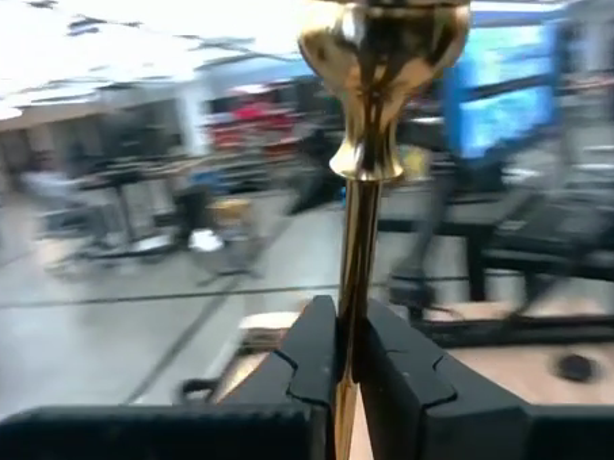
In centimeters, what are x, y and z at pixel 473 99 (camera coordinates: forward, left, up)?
(108.9, -41.1, 32.2)

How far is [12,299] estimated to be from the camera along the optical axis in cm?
393.5

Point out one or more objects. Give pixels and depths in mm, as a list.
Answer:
- cup (384, 39): 73 mm

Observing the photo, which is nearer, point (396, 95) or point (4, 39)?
point (396, 95)

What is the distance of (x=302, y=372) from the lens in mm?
67

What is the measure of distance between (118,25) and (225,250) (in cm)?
236.8

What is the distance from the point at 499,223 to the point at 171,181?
3.798 m

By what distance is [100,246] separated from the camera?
4.412 meters

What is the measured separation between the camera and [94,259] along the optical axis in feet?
14.663

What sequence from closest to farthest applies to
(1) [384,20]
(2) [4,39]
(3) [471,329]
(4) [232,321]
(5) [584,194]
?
(1) [384,20] → (3) [471,329] → (5) [584,194] → (4) [232,321] → (2) [4,39]

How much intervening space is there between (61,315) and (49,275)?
1.141m

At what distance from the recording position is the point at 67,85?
424.0cm

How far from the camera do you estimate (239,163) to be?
14.710 ft

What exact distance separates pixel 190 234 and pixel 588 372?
372.0 centimetres

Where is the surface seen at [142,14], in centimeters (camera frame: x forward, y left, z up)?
(405.5, 151.0, 198.7)

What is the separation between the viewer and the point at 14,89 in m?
4.207

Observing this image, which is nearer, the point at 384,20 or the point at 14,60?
the point at 384,20

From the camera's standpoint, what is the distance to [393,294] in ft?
2.715
